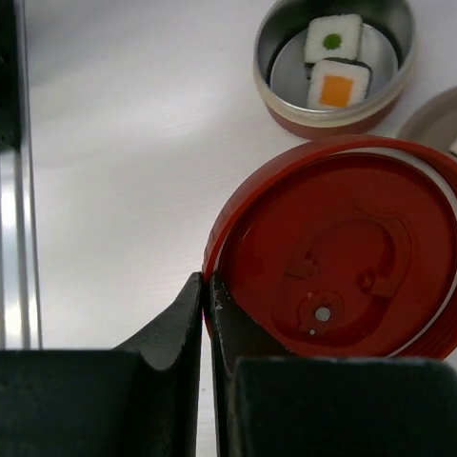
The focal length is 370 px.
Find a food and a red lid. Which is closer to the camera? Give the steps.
Food: pixel (339, 81), depth ≈ 26.2 cm
Red lid: pixel (355, 247), depth ≈ 14.9 cm
Depths: 14.9 < 26.2
Closer: red lid
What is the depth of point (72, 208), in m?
0.358
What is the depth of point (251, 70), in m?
0.330
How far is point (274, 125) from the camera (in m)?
0.316
